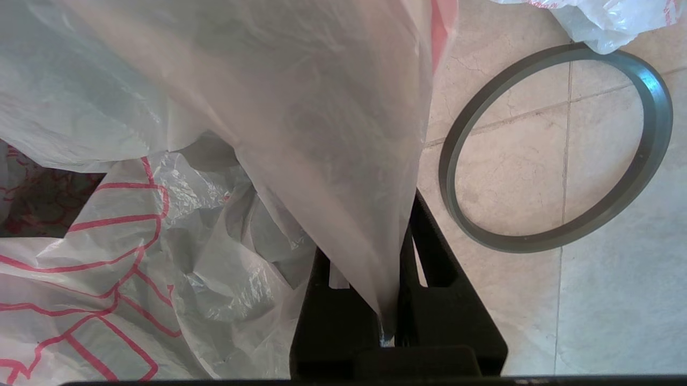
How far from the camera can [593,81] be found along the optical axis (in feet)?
1.20

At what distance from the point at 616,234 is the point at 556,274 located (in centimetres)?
9.8

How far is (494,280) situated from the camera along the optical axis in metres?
0.51

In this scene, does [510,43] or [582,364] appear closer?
[510,43]

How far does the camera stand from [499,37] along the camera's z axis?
33.9 centimetres

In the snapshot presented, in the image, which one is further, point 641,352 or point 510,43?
point 641,352

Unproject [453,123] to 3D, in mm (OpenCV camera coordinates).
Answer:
(120, -78, 383)

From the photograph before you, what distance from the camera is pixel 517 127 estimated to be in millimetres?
389

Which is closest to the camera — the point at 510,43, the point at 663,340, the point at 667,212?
the point at 510,43

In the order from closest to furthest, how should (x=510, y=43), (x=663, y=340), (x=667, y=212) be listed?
1. (x=510, y=43)
2. (x=667, y=212)
3. (x=663, y=340)

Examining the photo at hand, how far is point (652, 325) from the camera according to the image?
0.60 meters

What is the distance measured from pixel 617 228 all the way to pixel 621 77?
0.22 meters

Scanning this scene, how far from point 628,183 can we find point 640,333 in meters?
0.36

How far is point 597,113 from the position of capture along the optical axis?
0.39 m

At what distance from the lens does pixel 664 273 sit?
20.96 inches

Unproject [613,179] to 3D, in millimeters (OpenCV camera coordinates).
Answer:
(341, -17, 435)

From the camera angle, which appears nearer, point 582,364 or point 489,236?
point 489,236

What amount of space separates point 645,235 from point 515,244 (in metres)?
0.20

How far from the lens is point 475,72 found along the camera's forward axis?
0.35 m

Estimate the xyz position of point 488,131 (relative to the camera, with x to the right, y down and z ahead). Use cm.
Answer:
(16.1, -7.0, 38.9)

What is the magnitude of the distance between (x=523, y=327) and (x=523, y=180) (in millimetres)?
296

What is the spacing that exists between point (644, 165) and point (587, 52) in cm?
17.6

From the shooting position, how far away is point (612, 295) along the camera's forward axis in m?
0.55
